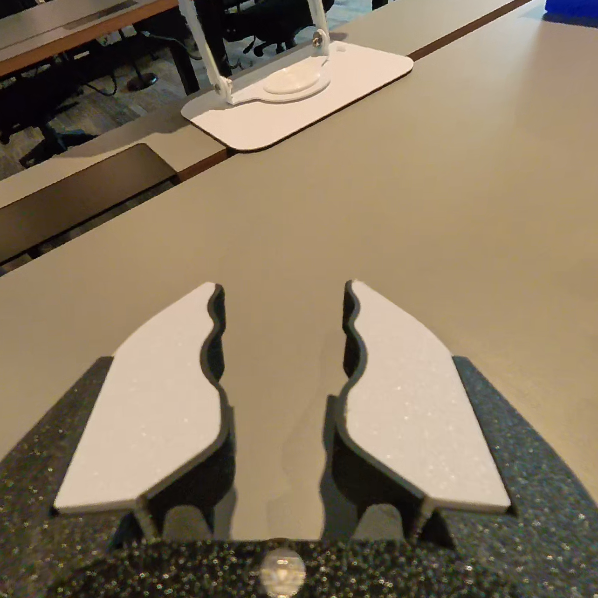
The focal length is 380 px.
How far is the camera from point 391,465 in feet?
0.22

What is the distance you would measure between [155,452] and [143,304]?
19.8 centimetres

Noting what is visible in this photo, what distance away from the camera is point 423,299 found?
0.710ft

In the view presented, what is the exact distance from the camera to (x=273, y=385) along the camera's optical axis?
194 millimetres

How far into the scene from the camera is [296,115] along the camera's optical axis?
1.256 feet

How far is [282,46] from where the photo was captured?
7.098 ft

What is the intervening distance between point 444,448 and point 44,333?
10.31 inches

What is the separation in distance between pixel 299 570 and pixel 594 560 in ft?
0.14

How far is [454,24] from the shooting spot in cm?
47.9

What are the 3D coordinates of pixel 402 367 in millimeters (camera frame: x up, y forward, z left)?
(-17, 91, -25)

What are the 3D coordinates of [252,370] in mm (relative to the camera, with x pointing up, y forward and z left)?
(-40, 201, 25)

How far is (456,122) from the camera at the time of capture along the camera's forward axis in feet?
1.09

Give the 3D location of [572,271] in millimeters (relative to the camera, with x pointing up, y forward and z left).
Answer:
(14, 213, -150)

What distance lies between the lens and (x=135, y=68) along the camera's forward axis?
289.5 centimetres

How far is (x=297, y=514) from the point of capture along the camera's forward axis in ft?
0.50
